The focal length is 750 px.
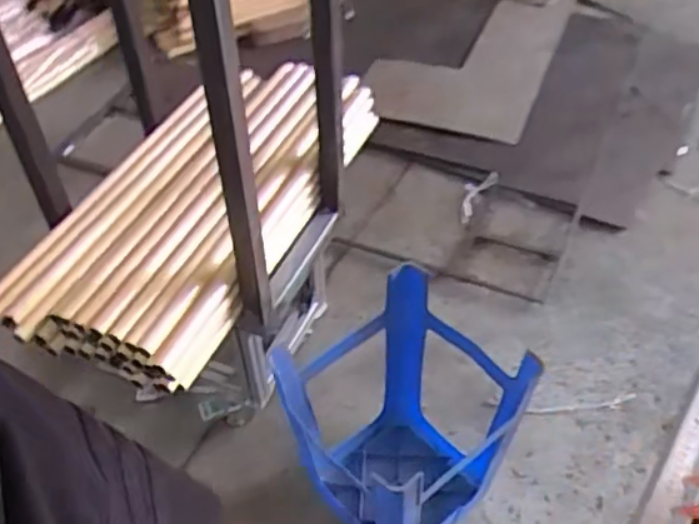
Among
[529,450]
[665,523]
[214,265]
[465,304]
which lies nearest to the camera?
[665,523]

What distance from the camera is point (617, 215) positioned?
7.436 feet

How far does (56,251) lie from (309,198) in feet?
2.319

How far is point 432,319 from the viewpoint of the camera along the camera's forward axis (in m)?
1.386

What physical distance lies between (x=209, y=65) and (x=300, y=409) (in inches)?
24.09

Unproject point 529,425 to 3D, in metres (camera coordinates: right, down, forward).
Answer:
(0.388, 0.354, 1.608)

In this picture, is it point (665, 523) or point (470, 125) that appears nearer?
point (665, 523)

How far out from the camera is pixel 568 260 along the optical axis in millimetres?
2064

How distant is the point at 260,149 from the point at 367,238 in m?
0.367

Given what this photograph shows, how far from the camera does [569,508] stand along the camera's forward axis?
4.847ft

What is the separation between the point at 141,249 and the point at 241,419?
45.0 cm

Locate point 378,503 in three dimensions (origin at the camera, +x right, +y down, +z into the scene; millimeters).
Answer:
(56, 469, 1432)

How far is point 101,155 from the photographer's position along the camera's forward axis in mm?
2621

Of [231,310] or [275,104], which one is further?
[275,104]

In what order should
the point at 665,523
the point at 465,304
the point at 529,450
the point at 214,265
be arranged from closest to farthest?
the point at 665,523
the point at 214,265
the point at 529,450
the point at 465,304

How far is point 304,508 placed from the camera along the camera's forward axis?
4.824 ft

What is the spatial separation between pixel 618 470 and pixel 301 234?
32.02 inches

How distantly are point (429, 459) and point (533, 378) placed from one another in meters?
0.478

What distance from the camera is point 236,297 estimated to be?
1279 mm

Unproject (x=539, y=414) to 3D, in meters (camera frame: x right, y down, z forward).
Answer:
(0.418, 0.337, 1.643)

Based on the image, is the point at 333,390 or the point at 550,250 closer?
the point at 333,390

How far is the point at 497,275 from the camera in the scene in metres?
1.974

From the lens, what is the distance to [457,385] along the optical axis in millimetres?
1664
